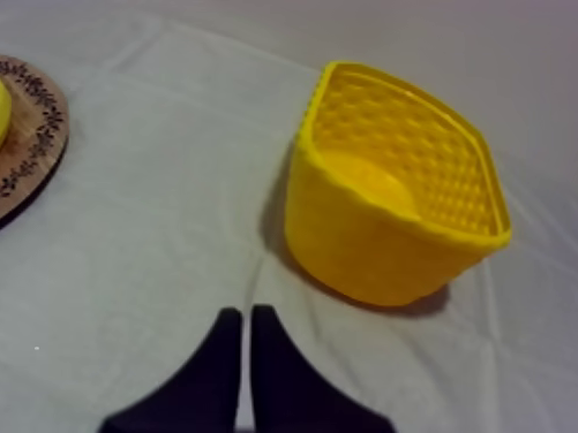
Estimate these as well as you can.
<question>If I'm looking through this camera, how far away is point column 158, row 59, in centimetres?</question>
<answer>Around 50.8 cm</answer>
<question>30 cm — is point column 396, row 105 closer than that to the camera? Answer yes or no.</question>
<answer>No</answer>
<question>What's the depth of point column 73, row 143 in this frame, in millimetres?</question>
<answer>Around 366 mm</answer>
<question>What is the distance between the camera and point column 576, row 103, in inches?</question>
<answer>Around 23.3 in</answer>
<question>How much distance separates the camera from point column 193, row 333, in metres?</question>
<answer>Around 0.285 m</answer>
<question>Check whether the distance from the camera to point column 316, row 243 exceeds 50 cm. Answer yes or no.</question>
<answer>No</answer>
